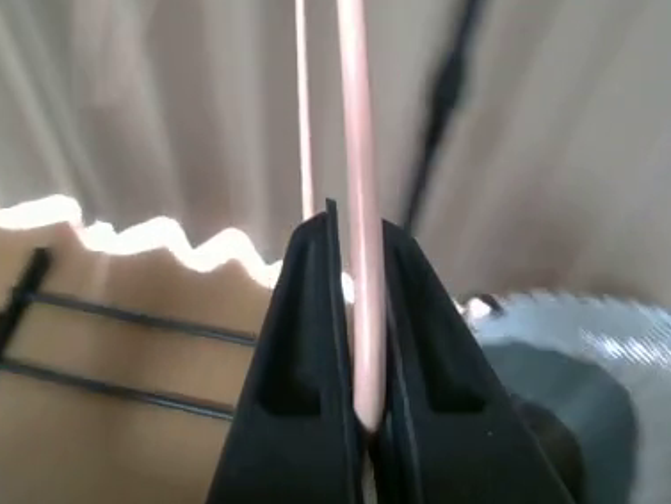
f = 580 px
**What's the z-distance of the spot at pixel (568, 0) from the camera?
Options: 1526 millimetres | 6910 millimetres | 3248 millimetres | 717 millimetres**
717 millimetres

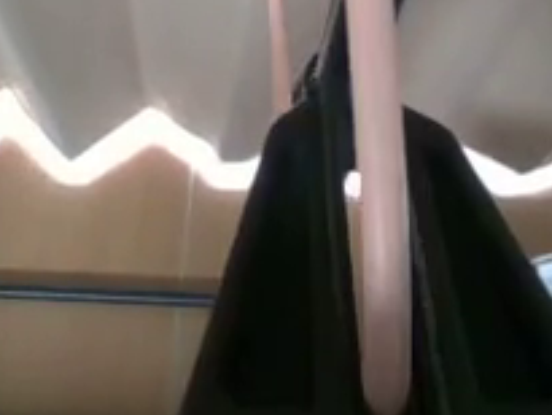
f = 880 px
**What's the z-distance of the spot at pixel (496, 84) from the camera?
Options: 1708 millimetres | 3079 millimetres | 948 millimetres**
948 millimetres

